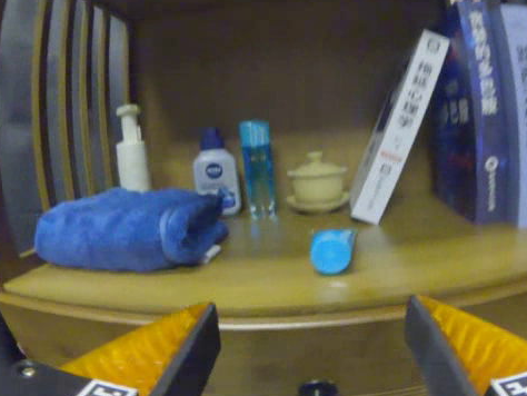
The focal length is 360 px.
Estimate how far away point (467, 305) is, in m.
0.208
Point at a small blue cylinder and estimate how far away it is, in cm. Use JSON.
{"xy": [330, 248], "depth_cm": 26.7}
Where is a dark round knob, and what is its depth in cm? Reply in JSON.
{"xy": [317, 393], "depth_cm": 20.1}
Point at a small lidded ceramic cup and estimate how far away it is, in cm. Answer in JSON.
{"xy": [317, 182], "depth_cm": 46.6}
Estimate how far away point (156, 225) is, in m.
0.275
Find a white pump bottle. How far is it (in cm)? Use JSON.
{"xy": [133, 150], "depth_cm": 45.6}
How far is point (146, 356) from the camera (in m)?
0.094
